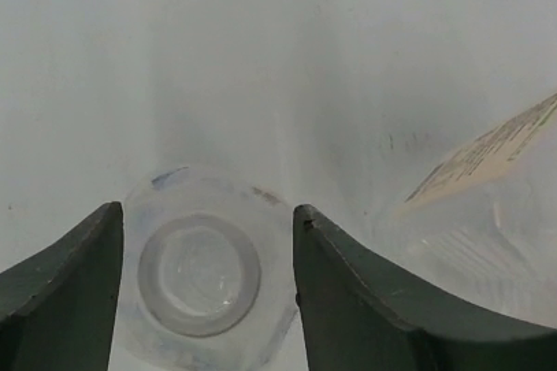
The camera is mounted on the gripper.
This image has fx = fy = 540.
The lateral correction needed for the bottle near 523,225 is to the right.
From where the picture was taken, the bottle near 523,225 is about 18 cm away.
